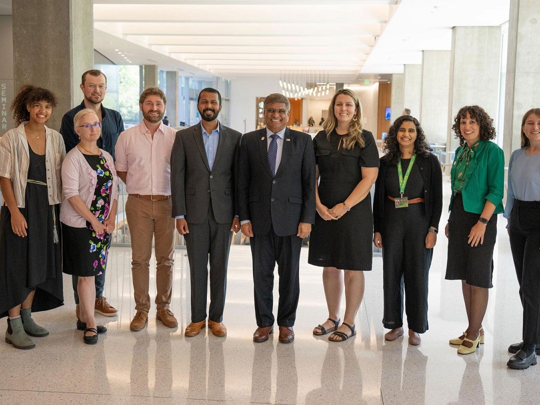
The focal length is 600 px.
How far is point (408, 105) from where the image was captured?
26682 mm

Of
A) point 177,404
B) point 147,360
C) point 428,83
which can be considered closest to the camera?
point 177,404

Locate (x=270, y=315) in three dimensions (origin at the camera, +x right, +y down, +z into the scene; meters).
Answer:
(0.00, 0.82, 4.36)

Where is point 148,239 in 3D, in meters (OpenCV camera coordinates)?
(-0.91, 0.28, 4.51)

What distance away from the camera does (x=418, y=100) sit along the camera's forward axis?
2686cm

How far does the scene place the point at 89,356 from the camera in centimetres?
398

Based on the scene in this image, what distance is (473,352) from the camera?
4.17m

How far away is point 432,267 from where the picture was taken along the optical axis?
695cm

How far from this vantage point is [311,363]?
392cm

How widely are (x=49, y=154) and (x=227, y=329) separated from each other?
5.92 ft

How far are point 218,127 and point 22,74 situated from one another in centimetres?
416

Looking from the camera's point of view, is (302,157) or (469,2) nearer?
(302,157)

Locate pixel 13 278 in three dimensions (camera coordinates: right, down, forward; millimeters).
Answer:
(-1702, 507, 3992)

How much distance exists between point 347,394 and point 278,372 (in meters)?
0.49

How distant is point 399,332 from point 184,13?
41.8 feet

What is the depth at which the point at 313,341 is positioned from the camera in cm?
434

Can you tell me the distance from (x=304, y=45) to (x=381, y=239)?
17.5 meters

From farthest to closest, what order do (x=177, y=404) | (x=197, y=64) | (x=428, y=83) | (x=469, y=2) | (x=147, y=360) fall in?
(x=197, y=64) > (x=428, y=83) > (x=469, y=2) > (x=147, y=360) > (x=177, y=404)

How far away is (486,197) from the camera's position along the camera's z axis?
3.91 meters

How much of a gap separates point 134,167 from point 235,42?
16.8m

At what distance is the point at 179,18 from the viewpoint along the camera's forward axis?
1561 centimetres

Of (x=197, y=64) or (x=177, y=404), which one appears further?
(x=197, y=64)

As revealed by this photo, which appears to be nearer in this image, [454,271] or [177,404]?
[177,404]
